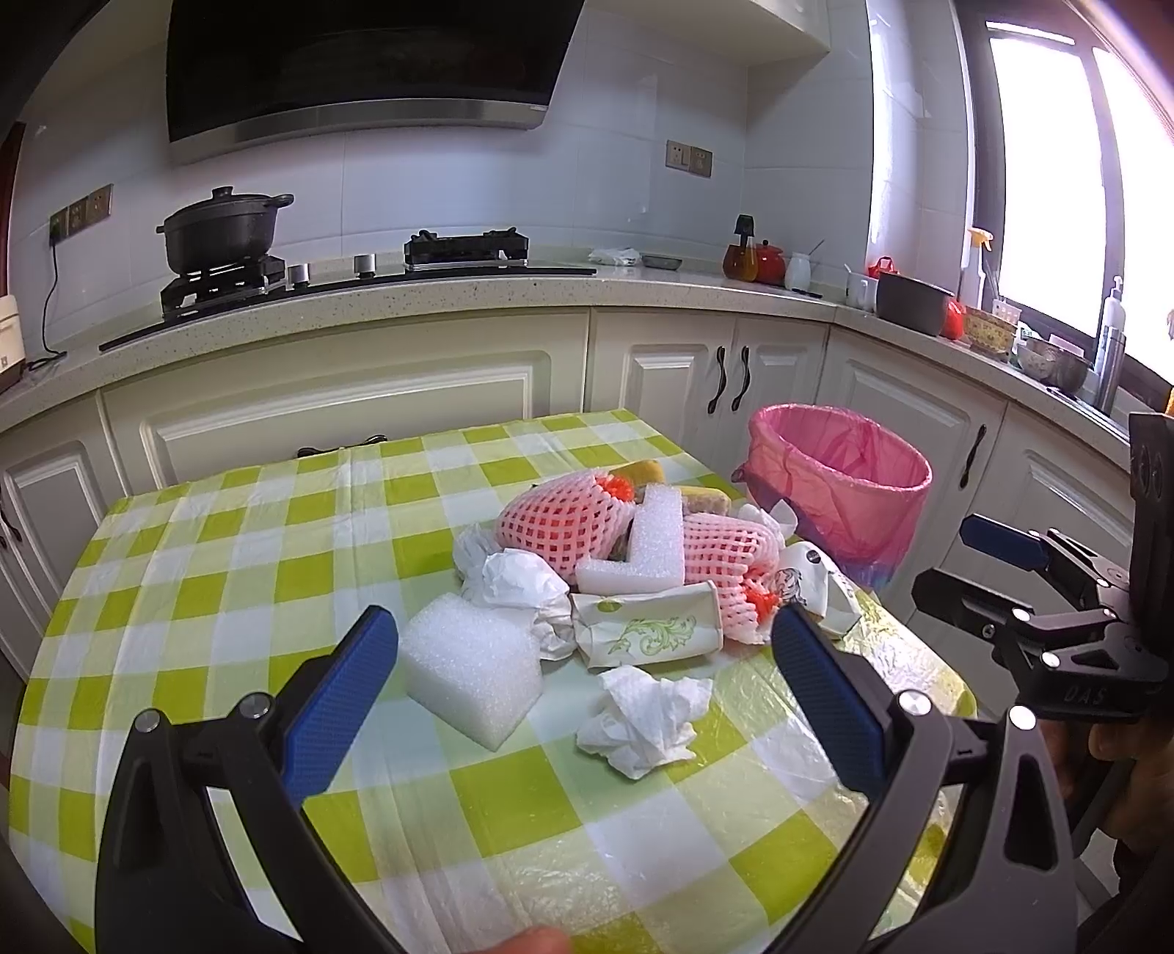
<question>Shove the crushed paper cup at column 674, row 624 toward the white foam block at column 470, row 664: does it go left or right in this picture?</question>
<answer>Left.</answer>
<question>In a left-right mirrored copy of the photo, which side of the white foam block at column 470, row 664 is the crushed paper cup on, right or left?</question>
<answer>Left.</answer>
